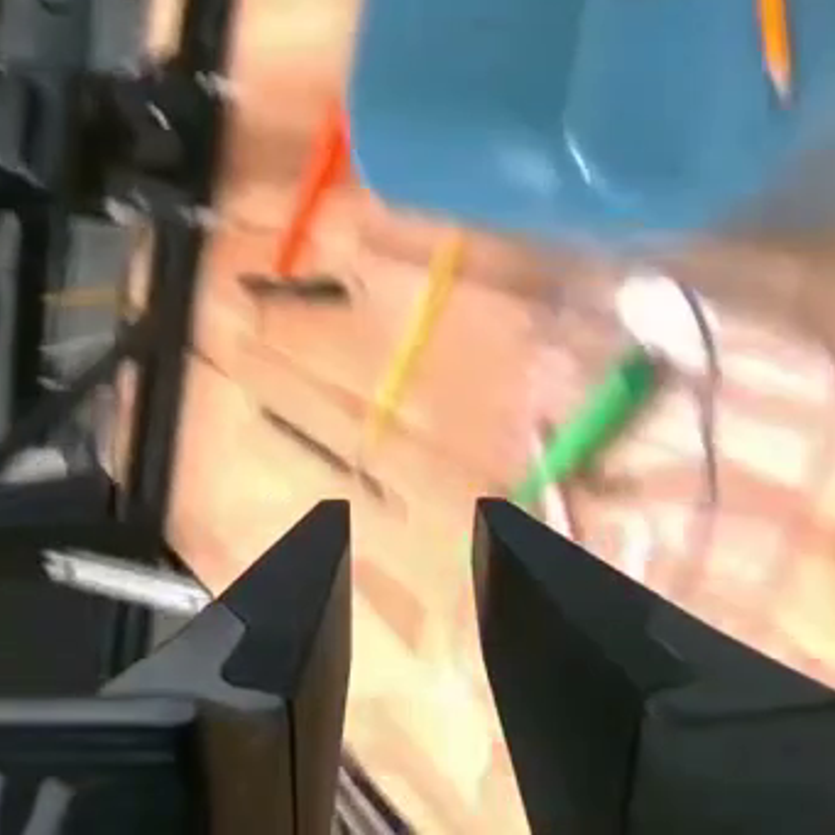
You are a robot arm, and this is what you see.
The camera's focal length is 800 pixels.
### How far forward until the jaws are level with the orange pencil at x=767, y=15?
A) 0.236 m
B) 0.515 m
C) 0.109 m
A

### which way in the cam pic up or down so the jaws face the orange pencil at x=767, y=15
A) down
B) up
B

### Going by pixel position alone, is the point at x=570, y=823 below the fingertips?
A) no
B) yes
B

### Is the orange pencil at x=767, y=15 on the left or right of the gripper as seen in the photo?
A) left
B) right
B

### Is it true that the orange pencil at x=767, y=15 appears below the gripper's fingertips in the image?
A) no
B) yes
A

